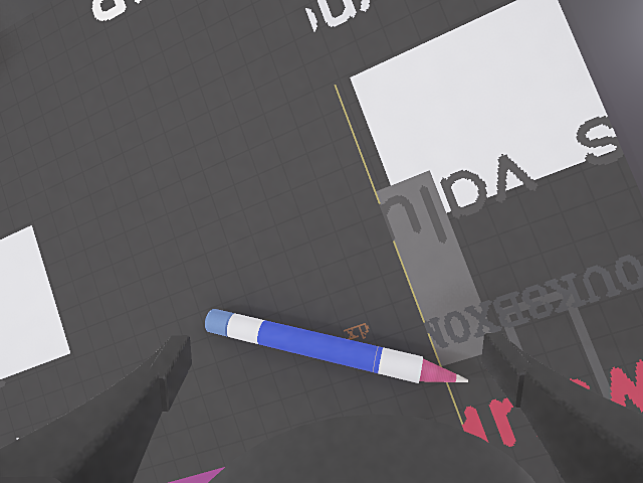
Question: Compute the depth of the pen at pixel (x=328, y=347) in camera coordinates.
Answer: Around 0.183 m.

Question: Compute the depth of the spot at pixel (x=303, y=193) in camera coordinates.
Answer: Around 0.197 m.

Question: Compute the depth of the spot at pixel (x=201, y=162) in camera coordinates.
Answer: Around 0.208 m.

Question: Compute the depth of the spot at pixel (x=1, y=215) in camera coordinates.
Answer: Around 0.235 m.

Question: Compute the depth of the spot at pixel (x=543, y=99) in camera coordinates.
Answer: Around 0.174 m.

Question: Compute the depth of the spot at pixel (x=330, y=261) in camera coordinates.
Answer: Around 0.194 m.

